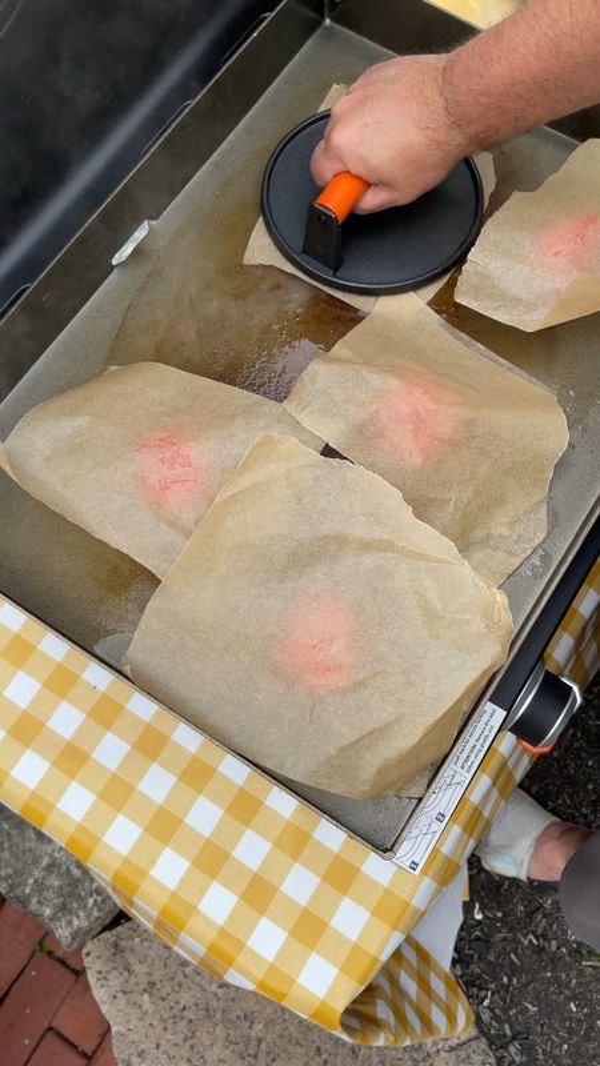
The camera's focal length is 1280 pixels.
Prompt: Determine whether the white warning label is positioned at a distance of less than 700 millimeters from the camera. Yes or no?
Response: No

Prompt: How much distance separates the camera from the round cast iron press?
Response: 1042 millimeters

Prompt: Could you tell me how far apart the round cast iron press near 366,235 and the white warning label near 448,789 really are?
Response: 453 millimeters

Prompt: Tell me how far into the scene the spot at 38,239 sits, measured from the camera.
Response: 1025 millimeters

